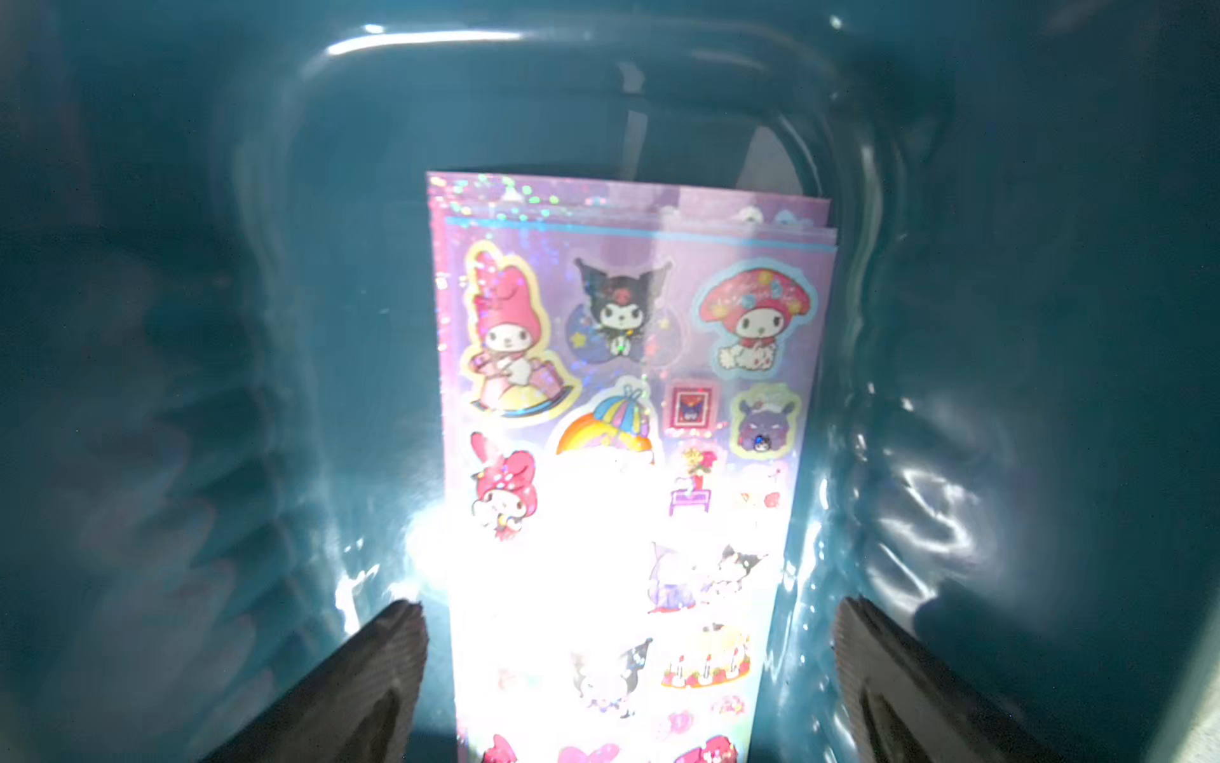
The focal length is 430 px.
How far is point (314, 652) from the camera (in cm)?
12.2
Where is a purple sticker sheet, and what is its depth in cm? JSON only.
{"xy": [633, 303], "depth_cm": 9.8}
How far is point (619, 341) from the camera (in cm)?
10.0
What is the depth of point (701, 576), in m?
0.120
